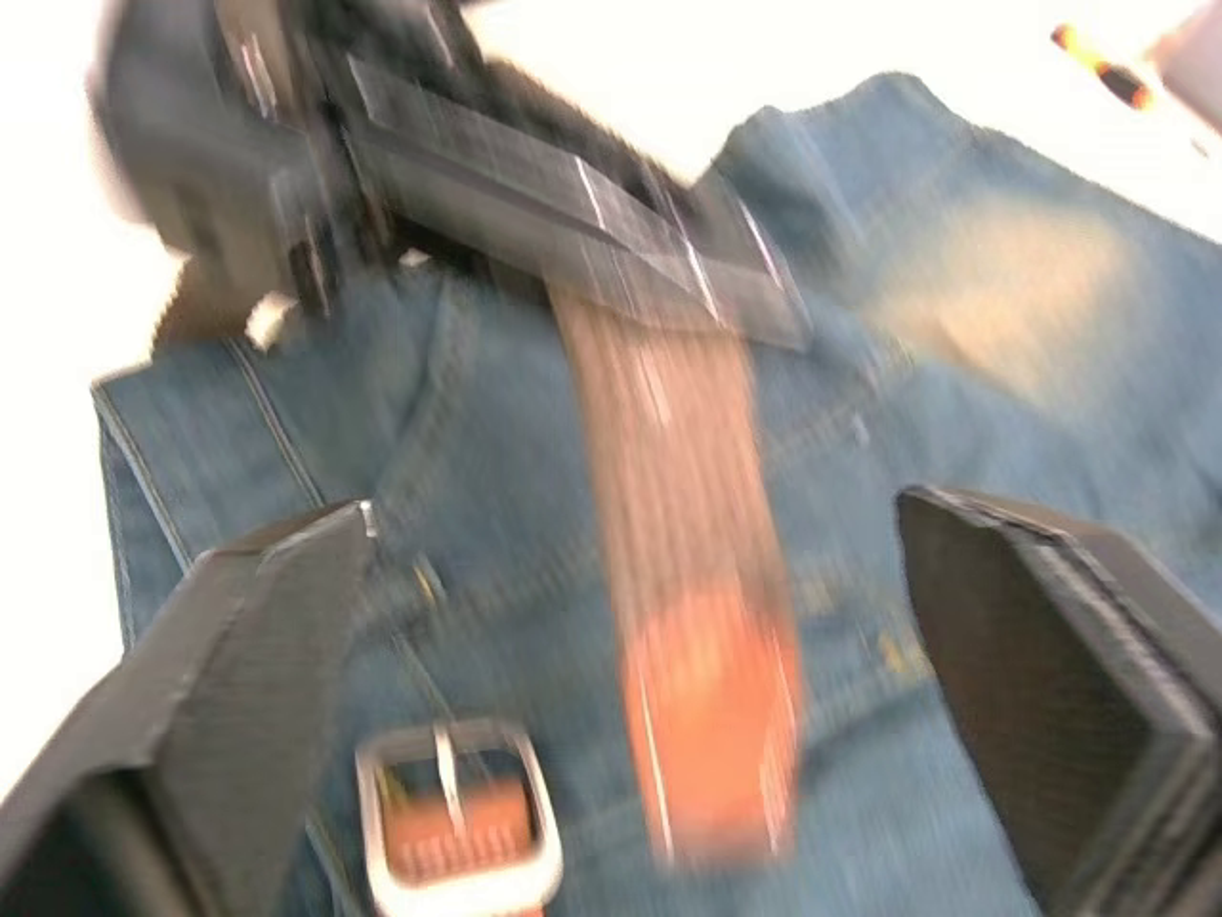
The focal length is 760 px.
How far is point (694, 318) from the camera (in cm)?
12.1
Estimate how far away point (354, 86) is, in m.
0.114
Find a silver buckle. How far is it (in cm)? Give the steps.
Pixel: (520, 887)
Edges: (364, 830), (552, 811)
Size in pixels = √((552 - 364)² + (830 - 811)²) = 189 px
Physical size ≈ 4.3 cm
Distance from the camera = focal length · physical size / size in pixels = 760 · 4.3 / 189 = 17.3 cm
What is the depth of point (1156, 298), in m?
0.356
